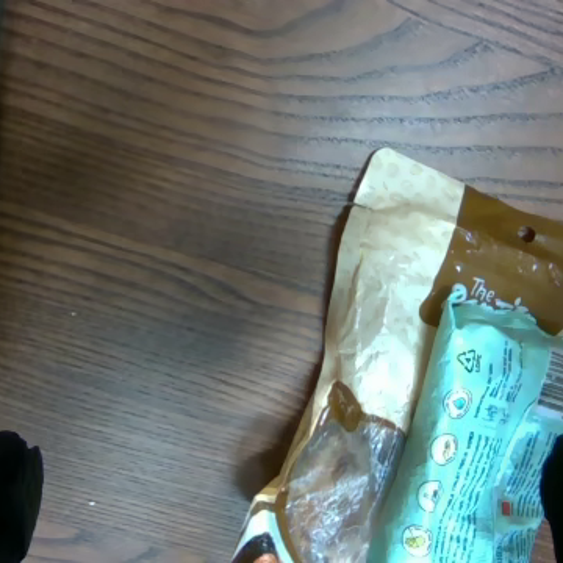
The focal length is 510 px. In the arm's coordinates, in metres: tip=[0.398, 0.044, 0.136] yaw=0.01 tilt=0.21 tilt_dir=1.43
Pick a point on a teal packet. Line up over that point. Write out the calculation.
Teal packet: pixel (510, 372)
Going straight down, the gripper lands at: (263, 279)
Gap right in the picture ≈ 0.100 m
Gap up in the picture ≈ -0.029 m
Picture right, in the arm's axes = (cos(yaw), sin(yaw)) = (cos(0.01), sin(0.01)) = (1.000, 0.010)
Picture up, in the arm's axes = (-sin(yaw), cos(yaw)) = (-0.010, 1.000)
Move = gap right * picture right + gap up * picture up = 0.100 * (1.000, 0.010) + (-0.029) * (-0.010, 1.000) = (0.100, -0.028) m
Goal = tip + move = (0.398, 0.044) + (0.100, -0.028) = (0.498, 0.016) m
Length of the move = sqrt(0.100^2 + (-0.028)^2) = 0.104 m
Lined up before moving (within 0.02 m)? 0.104 >= 0.02, so no
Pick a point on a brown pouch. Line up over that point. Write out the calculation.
Brown pouch: pixel (440, 243)
Going straight down, the gripper lands at: (263, 279)
Gap right in the picture ≈ 0.073 m
Gap up in the picture ≈ 0.020 m
Picture right, in the arm's axes = (cos(yaw), sin(yaw)) = (cos(0.01), sin(0.01)) = (1.000, 0.010)
Picture up, in the arm's axes = (-sin(yaw), cos(yaw)) = (-0.010, 1.000)
Move = gap right * picture right + gap up * picture up = 0.073 * (1.000, 0.010) + 0.020 * (-0.010, 1.000) = (0.073, 0.021) m
Goal = tip + move = (0.398, 0.044) + (0.073, 0.021) = (0.471, 0.065) m
Length of the move = sqrt(0.073^2 + 0.021^2) = 0.076 m
Lined up before moving (within 0.02 m)? 0.076 >= 0.02, so no
